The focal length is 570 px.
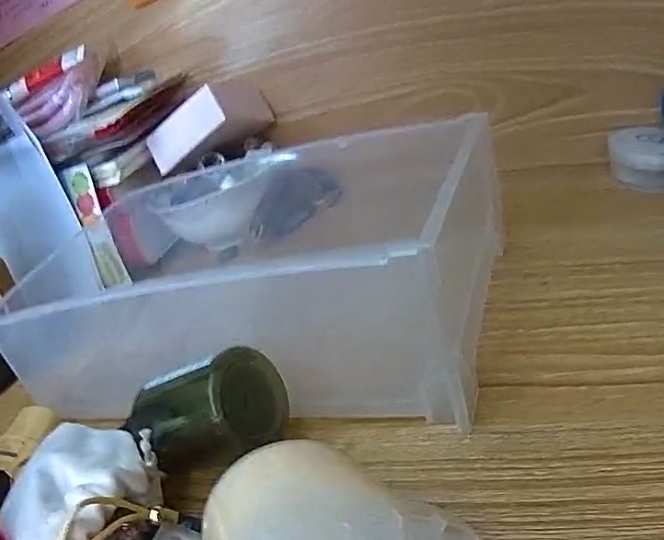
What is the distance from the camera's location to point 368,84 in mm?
429

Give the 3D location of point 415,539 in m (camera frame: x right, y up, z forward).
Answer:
(0.015, -0.050, 0.097)

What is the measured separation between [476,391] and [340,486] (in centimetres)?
11.0

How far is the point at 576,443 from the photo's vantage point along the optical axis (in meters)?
0.177

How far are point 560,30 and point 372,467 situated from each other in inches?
13.19

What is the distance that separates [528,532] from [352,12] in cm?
38.0

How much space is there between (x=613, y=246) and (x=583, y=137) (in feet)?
0.467

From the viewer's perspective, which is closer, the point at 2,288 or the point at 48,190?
the point at 2,288

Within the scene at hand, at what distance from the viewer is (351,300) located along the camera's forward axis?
187mm

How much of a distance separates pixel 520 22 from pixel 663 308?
0.808ft

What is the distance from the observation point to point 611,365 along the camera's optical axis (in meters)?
0.207

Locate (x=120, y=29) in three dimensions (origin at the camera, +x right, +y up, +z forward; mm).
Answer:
(-195, 224, 458)

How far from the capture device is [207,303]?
0.209 m

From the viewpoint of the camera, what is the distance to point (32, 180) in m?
0.396

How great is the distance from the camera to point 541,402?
201mm

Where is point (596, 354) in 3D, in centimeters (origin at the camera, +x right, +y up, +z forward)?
(10.9, -3.2, 21.5)

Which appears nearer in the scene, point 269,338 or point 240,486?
point 240,486

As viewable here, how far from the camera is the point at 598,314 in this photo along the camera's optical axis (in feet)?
0.785

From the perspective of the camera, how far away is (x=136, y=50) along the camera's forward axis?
0.465 m

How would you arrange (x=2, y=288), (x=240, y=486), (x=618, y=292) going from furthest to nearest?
(x=2, y=288)
(x=618, y=292)
(x=240, y=486)

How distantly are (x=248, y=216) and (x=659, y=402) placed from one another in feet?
0.914

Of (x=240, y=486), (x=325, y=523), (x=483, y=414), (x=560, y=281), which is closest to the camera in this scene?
(x=325, y=523)
